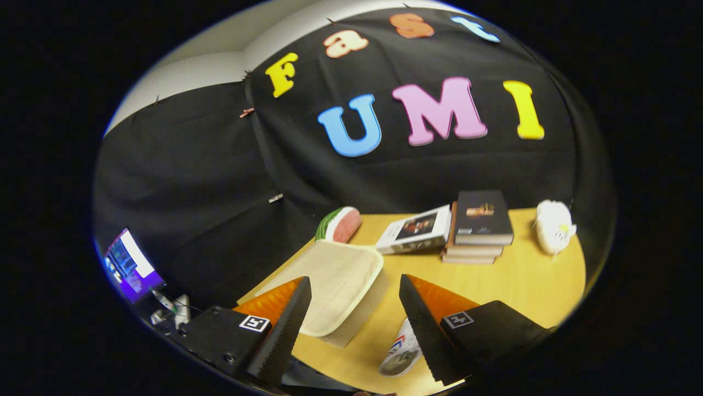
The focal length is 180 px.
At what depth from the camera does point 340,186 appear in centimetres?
99.8

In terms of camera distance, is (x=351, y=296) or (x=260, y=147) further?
(x=260, y=147)

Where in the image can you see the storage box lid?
(335, 285)

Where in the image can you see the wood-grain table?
[522,280]

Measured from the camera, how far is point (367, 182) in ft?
3.08

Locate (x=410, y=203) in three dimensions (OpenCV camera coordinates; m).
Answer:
(0.273, -0.011, 0.881)

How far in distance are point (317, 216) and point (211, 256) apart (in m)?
0.74

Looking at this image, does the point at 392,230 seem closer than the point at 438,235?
No

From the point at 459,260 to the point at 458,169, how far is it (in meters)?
0.47

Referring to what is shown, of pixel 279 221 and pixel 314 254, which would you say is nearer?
pixel 314 254

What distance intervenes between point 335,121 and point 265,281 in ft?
3.12

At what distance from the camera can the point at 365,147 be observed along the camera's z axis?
84.4cm

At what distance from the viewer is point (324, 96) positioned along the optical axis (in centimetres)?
77.4

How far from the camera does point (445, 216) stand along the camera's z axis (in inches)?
20.30

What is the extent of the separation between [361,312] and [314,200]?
0.88 metres

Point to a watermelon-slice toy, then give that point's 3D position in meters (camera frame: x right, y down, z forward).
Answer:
(340,224), at (-0.062, 0.089, 0.712)

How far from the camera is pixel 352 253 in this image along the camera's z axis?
409 millimetres

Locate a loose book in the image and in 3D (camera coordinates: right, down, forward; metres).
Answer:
(415,230), at (0.190, 0.092, 0.554)

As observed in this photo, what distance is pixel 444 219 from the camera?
0.51 metres

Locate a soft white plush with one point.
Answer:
[554,226]

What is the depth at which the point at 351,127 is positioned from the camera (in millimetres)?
816

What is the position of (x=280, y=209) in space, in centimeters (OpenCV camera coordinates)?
(-50.6, 3.6, 113.4)
